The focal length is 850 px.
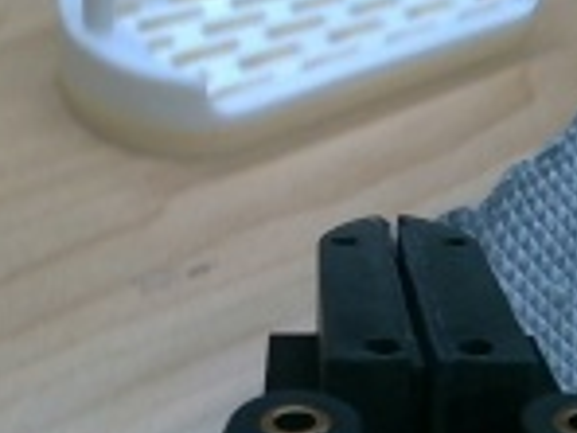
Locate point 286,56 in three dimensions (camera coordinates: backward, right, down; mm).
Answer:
(-239, 0, -45)

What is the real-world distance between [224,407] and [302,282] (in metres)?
0.04

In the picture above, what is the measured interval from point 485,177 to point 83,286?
11.3cm

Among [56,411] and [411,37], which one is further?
[411,37]

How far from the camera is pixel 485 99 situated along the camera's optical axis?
0.855 ft

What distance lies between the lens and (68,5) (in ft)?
0.72

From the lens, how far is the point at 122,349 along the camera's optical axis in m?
0.18

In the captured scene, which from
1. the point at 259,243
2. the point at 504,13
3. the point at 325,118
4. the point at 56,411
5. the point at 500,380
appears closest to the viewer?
the point at 500,380

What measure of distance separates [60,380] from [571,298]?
0.10 metres

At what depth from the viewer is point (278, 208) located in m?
0.21

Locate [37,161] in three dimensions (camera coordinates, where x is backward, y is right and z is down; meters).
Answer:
(-0.213, -0.063, -0.013)

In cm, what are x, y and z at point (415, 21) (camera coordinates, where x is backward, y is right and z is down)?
(-26.4, 3.9, -6.0)

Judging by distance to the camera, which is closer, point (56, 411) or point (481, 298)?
point (481, 298)

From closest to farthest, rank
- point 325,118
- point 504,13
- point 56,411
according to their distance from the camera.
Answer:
point 56,411 < point 325,118 < point 504,13

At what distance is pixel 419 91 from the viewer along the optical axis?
10.14 inches

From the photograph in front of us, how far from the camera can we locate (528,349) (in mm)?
78

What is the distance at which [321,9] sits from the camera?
26.0cm

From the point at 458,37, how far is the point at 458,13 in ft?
0.07

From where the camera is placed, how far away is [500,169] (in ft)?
0.78

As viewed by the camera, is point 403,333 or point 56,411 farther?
point 56,411

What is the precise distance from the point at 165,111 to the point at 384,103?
0.07 m

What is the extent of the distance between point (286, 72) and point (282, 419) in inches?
6.72

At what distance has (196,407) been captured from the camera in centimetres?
17.0
